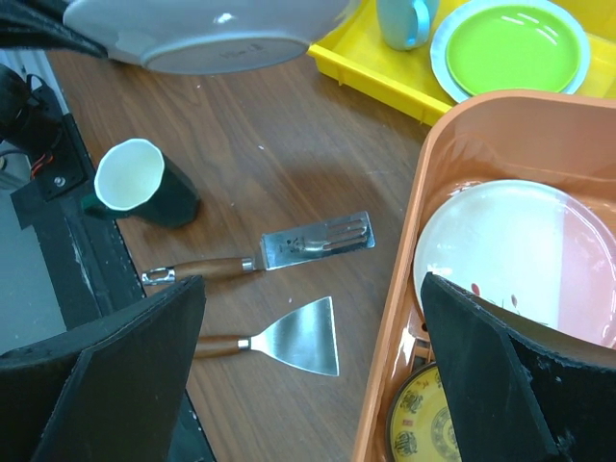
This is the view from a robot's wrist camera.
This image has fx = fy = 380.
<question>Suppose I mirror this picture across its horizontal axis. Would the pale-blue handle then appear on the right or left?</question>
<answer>Right</answer>
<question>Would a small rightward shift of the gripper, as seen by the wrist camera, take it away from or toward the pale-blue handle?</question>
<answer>Toward</answer>
